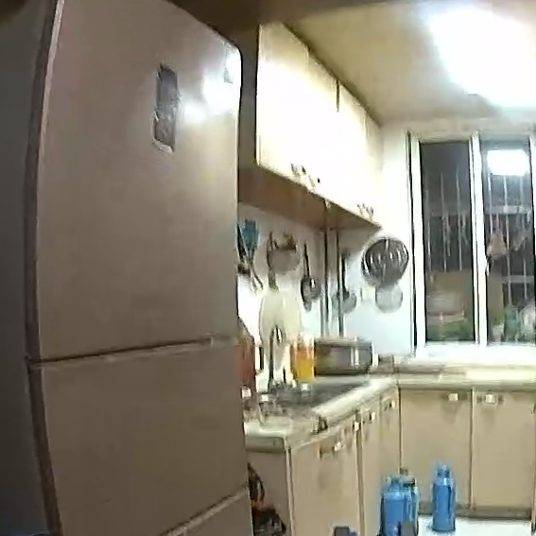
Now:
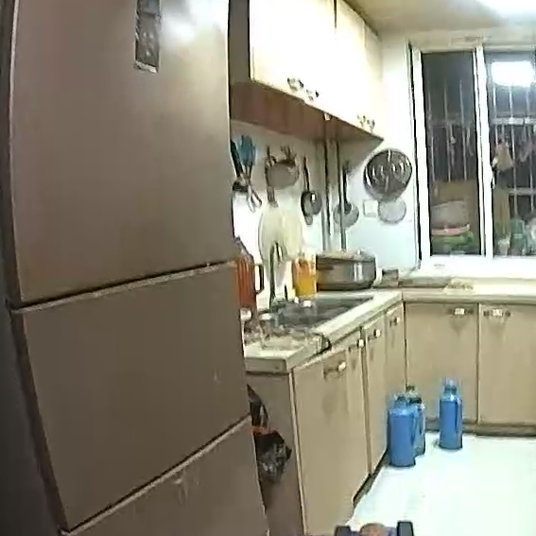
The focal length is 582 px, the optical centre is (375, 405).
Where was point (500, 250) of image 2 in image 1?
[494, 338]
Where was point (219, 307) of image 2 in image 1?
[223, 379]
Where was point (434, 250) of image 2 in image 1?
[429, 338]
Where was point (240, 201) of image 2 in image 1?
[243, 283]
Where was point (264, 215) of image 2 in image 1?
[265, 298]
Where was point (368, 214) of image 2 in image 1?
[365, 300]
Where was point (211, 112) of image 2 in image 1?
[221, 193]
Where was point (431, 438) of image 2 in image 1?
[424, 521]
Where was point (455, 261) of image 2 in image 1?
[449, 348]
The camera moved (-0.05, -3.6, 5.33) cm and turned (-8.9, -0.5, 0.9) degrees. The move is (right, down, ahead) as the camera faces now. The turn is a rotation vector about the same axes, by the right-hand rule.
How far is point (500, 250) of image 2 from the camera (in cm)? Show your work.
Match in image 1: (494, 338)
Lens distortion: too large to triangulate
Depth by eye ≈ 341.3 cm
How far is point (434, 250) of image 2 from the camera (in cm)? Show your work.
Match in image 1: (429, 338)
Lens distortion: small
Without the rotation = (429, 338) rotated by (8.9, 0.5, -0.9) degrees = (434, 243)
Disparity in y = 243 − 250 = -7 px, too small to triangulate
Depth by eye ≈ 348.7 cm
